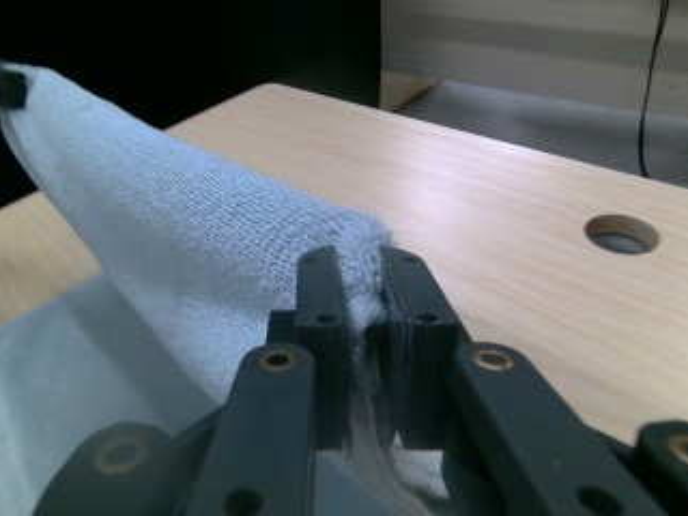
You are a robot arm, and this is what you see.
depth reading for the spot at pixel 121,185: 189 millimetres
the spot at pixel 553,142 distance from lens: 1616 millimetres
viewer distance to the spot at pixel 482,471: 64 millimetres
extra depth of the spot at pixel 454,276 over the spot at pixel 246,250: 231 millimetres
